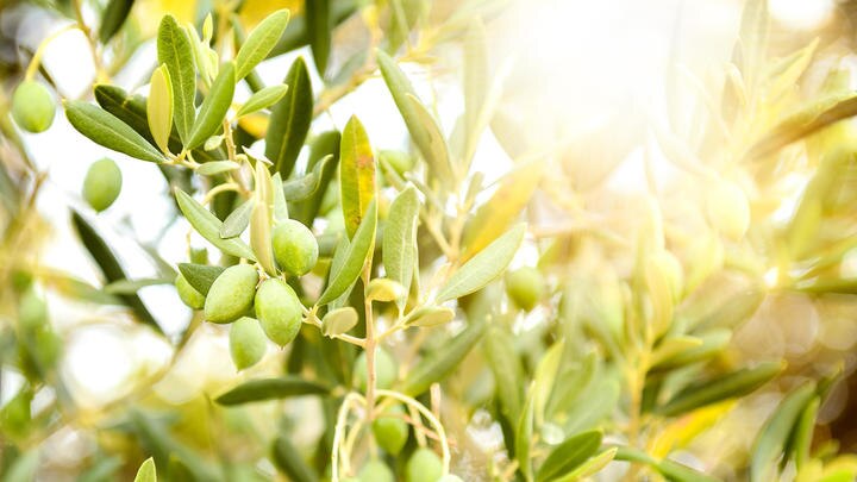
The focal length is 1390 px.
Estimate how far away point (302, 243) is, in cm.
40.2
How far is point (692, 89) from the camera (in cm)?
54.3
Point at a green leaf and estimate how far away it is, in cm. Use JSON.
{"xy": [416, 118], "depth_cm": 47.8}
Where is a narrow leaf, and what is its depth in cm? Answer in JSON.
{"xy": [179, 73], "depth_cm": 43.0}
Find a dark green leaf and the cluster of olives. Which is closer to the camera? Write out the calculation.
Dark green leaf: pixel (291, 120), depth ≈ 49.1 cm
Cluster of olives: pixel (258, 298), depth ≈ 40.1 cm
Depths: 40.1 < 49.1
Closer to the camera: cluster of olives
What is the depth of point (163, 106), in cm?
42.7
